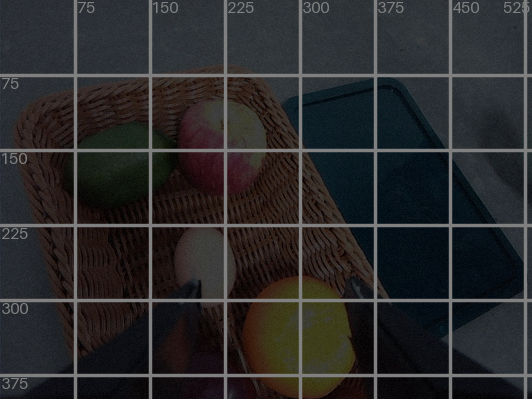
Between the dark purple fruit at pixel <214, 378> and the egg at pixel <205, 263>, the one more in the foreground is the dark purple fruit.
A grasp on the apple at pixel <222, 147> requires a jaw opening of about 6.8 centimeters.
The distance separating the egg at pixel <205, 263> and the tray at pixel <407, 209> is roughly 22.0 centimeters.
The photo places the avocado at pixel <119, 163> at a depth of 27.1 centimeters.
